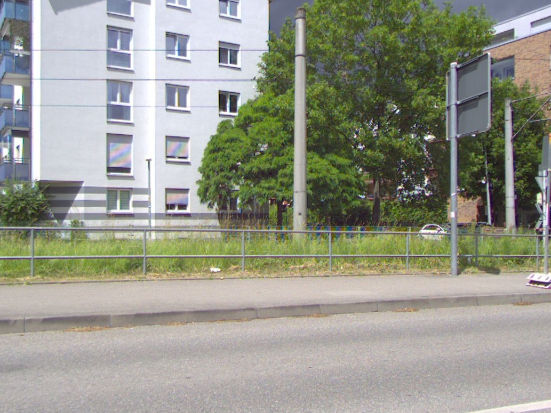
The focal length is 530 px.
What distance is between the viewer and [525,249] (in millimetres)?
15210

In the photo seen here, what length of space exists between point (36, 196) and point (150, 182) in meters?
5.83

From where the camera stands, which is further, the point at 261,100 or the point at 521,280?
the point at 261,100

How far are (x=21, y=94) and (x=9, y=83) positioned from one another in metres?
6.58

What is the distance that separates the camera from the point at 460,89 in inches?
464

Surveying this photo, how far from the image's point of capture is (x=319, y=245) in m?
12.6

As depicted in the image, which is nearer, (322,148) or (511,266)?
(511,266)

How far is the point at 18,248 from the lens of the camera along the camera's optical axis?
9.78 m

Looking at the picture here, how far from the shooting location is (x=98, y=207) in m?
26.2

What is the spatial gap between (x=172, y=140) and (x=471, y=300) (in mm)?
21507

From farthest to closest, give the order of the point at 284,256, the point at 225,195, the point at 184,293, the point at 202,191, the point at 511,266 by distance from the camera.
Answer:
the point at 225,195, the point at 202,191, the point at 511,266, the point at 284,256, the point at 184,293

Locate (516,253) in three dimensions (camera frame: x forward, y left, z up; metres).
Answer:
(14.86, -6.39, -1.23)

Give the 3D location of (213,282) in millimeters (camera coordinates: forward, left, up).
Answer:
(8968, 1093, -1255)

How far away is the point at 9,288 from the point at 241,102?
71.2 feet

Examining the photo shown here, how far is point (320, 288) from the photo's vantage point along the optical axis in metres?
8.67

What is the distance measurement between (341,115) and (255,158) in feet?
16.2

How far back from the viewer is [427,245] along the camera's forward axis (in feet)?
45.4

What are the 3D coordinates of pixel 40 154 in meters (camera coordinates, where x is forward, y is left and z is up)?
(24.51, 11.44, 2.45)

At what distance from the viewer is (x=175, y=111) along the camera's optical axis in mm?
28096

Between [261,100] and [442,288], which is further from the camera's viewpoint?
[261,100]

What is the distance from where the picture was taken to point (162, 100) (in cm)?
2771

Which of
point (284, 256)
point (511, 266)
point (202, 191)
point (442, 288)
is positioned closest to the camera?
point (442, 288)

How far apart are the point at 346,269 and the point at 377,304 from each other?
319cm
